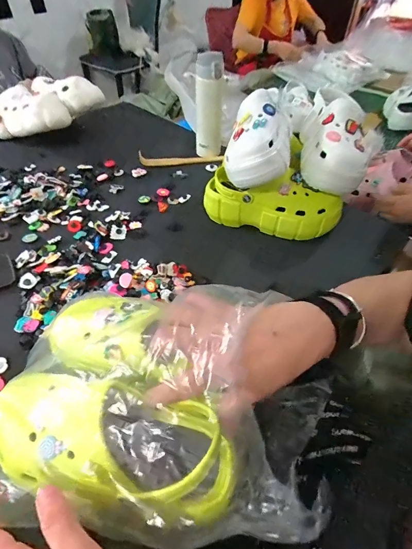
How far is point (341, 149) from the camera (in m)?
0.534
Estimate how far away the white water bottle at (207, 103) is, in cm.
79.0
